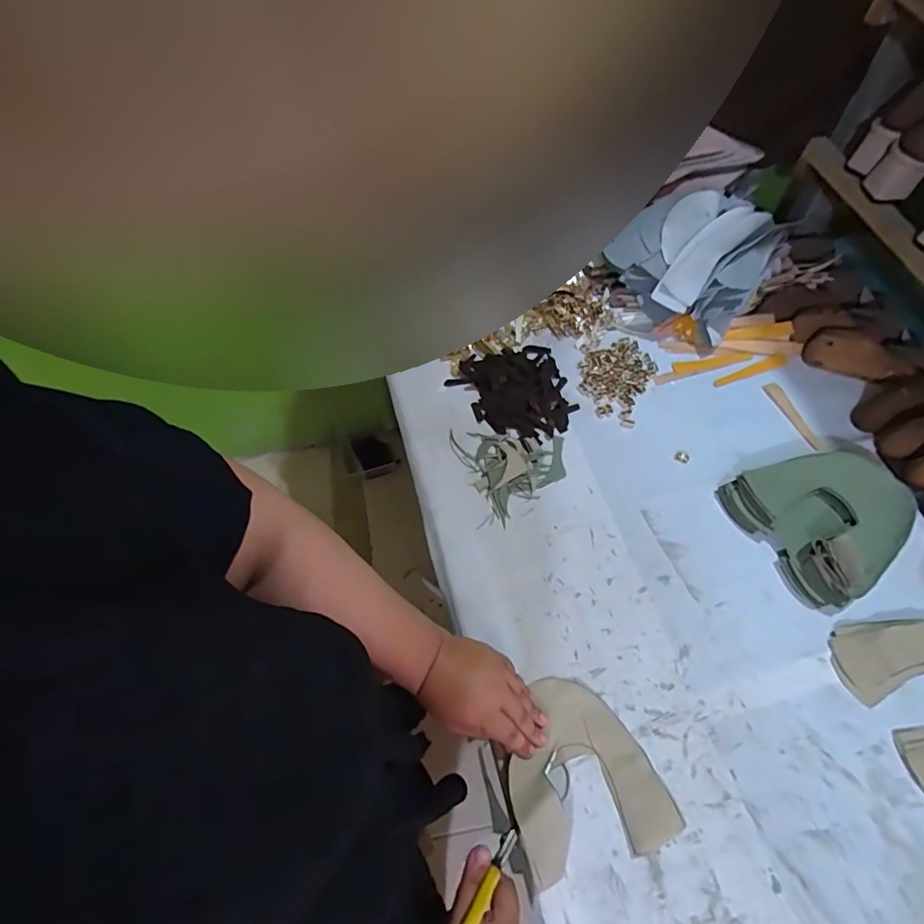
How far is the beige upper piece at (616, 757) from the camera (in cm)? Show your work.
Edges: (575, 681), (636, 855)
Real span ≈ 17.6 cm
Apparent span = √((636 - 575)² + (855 - 681)²) = 184 px
Focal length ≈ 510 px
Depth = focal length · real span / apparent span = 510 · 17.6 / 184 = 48.8 cm
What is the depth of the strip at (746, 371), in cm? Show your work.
Edges: (713, 382), (786, 358)
Real span ≈ 10.9 cm
Apparent span = √((786 - 713)² + (382 - 358)²) = 77 px
Depth = focal length · real span / apparent span = 510 · 10.9 / 77 = 72.2 cm
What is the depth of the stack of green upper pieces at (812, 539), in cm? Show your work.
Edges: (746, 470), (856, 601)
Real span ≈ 19.9 cm
Apparent span = √((856 - 746)² + (601 - 470)²) = 171 px
Depth = focal length · real span / apparent span = 510 · 19.9 / 171 = 59.4 cm
